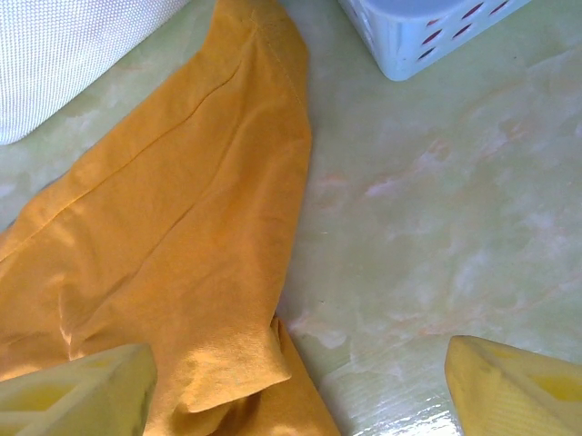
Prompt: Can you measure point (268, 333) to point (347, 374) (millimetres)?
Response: 51

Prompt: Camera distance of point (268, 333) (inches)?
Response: 5.9

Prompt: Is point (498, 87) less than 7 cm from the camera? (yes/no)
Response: No.

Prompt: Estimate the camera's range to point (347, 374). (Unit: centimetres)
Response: 17.3

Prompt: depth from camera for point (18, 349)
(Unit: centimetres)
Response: 22.3

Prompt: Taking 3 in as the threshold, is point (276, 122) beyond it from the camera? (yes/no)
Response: Yes.

